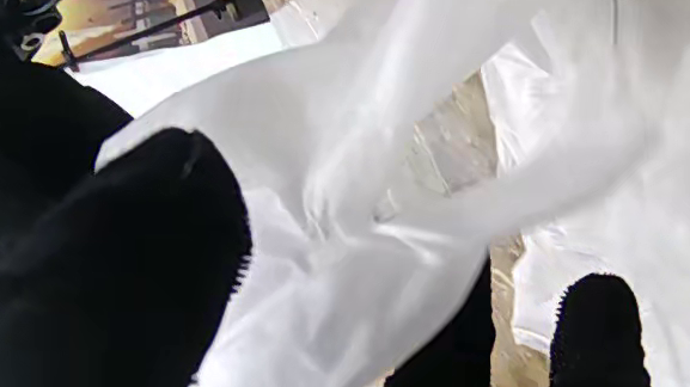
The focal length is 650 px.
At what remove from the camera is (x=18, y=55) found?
0.257m

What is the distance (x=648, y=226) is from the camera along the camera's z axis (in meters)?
0.176

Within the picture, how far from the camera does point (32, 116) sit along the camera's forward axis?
0.783 feet

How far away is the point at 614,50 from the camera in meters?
0.160

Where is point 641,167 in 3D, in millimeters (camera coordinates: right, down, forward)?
(77, -7, 169)

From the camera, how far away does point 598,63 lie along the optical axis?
16.7cm

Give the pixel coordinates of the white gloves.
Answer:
(356, 157)

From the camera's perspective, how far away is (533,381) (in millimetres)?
370

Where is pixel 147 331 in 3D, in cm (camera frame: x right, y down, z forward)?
(-2.0, 1.4, 6.5)

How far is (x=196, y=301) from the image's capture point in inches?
2.81

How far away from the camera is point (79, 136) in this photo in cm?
24.4
